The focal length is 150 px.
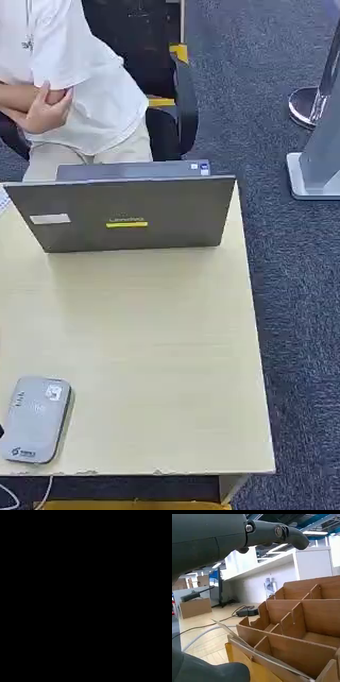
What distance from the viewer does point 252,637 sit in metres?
0.24

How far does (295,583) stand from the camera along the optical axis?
1.008ft

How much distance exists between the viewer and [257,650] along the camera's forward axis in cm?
19.2

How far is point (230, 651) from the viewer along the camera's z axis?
270mm

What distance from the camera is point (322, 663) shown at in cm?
13.8

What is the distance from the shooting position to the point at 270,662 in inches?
6.07
